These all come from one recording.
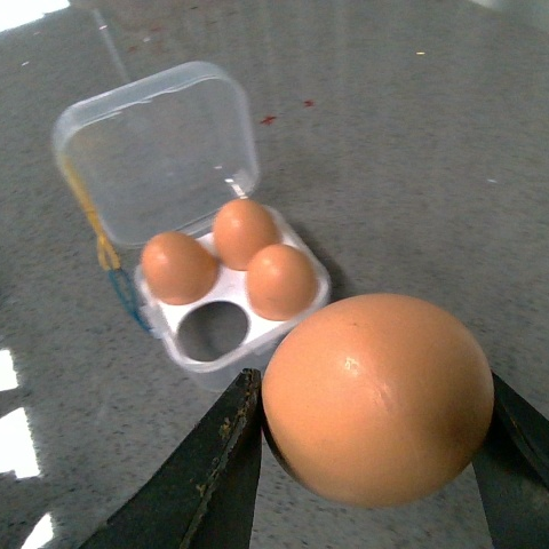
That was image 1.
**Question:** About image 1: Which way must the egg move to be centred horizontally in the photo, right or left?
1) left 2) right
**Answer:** 1)

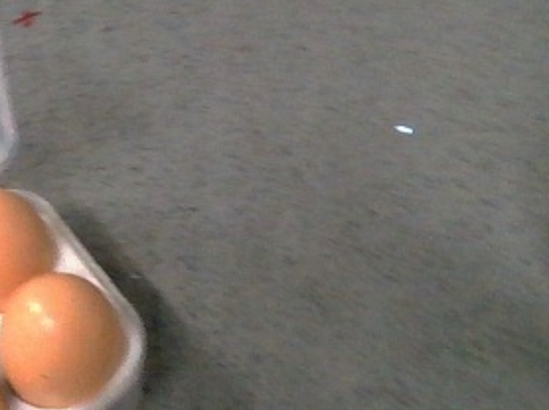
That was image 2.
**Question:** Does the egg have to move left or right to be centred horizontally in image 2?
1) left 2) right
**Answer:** 2)

